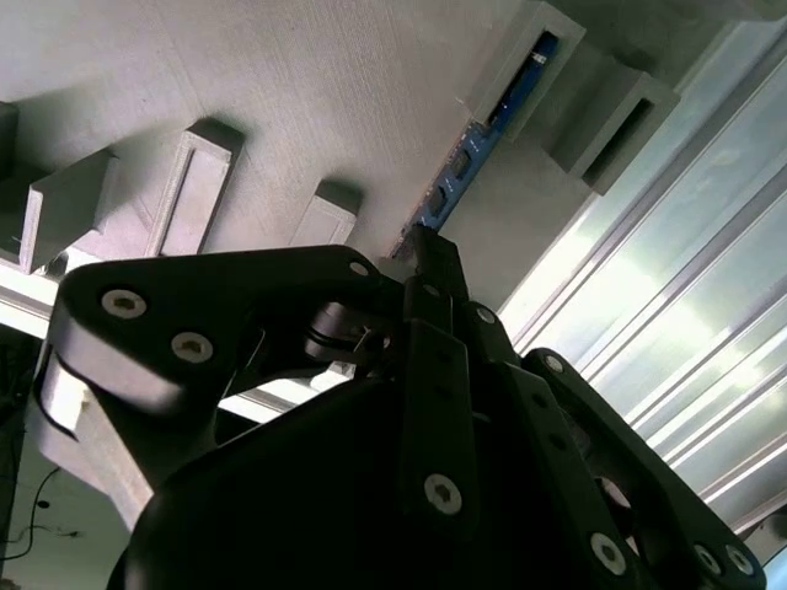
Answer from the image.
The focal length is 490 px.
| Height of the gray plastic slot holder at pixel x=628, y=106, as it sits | 1.1 inches |
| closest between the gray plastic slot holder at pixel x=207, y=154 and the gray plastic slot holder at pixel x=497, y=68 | the gray plastic slot holder at pixel x=497, y=68 |
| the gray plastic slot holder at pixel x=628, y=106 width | 0.8 inches |
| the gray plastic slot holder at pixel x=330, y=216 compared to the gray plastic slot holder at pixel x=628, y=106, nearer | the gray plastic slot holder at pixel x=628, y=106 |
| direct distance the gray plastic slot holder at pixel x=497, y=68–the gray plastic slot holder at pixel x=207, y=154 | 3.9 inches |
